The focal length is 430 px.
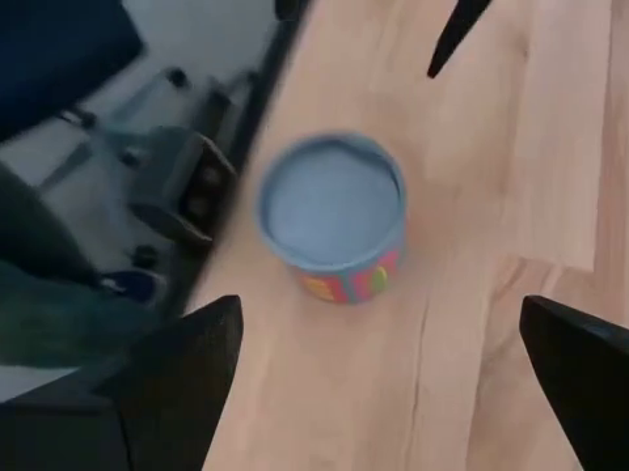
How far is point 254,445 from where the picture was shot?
0.656ft

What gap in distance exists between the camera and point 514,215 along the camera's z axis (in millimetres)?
217

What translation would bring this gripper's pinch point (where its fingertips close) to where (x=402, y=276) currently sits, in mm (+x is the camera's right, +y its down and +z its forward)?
(26, 1, 108)

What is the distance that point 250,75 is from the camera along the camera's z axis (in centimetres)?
28.5

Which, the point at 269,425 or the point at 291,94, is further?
the point at 291,94

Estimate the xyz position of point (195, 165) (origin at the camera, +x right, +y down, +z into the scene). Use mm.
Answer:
(-57, -34, 213)

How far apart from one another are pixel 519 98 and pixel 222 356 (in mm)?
231

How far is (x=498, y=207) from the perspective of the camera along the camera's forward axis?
22.0cm

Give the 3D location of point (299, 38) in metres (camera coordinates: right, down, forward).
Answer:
(-0.010, -0.134, 0.292)

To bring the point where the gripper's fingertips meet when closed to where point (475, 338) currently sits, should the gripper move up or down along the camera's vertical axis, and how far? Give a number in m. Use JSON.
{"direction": "down", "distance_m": 0.029}

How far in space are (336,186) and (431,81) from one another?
0.400 feet

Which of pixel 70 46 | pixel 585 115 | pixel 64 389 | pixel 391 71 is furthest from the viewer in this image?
pixel 70 46

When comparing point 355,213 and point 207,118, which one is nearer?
point 355,213

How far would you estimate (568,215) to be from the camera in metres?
0.211

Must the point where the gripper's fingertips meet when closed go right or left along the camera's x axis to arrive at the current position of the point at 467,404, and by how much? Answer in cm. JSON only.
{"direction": "right", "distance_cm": 5.0}

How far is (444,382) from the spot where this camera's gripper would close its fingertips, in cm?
10.6

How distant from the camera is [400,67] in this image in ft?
0.878

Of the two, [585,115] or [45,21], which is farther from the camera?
[45,21]

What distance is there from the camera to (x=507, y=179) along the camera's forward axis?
22.5cm

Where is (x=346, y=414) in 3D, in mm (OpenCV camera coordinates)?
(15, 83, 197)

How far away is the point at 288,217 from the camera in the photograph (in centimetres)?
18.4

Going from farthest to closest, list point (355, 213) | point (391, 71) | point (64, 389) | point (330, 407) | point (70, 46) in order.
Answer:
point (70, 46)
point (391, 71)
point (330, 407)
point (355, 213)
point (64, 389)

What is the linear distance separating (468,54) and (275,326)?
0.202 metres

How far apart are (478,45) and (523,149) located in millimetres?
81

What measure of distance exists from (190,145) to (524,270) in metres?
0.174

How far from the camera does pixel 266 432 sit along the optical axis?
0.660ft

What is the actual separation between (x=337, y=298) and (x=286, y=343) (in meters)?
0.035
